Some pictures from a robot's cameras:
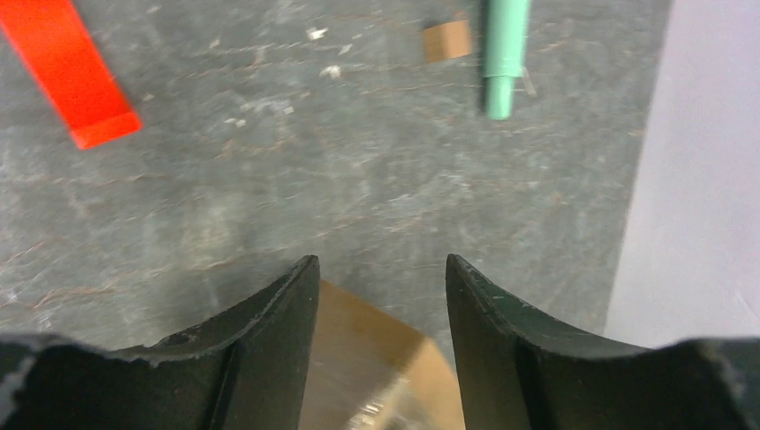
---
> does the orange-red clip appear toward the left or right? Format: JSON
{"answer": "left"}
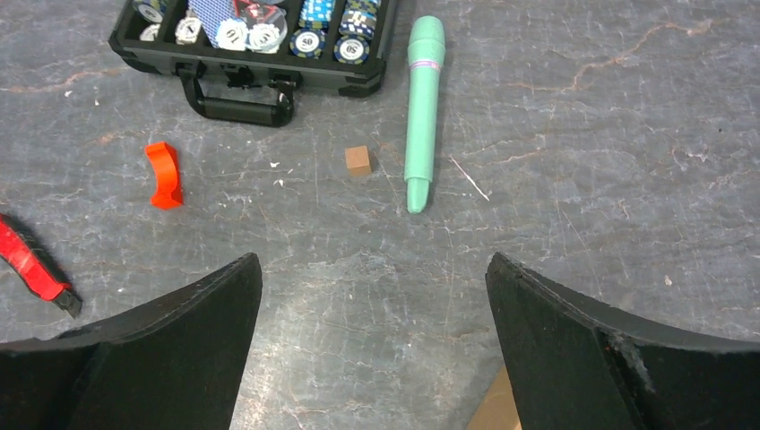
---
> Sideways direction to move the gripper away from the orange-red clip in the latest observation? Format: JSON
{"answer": "right"}
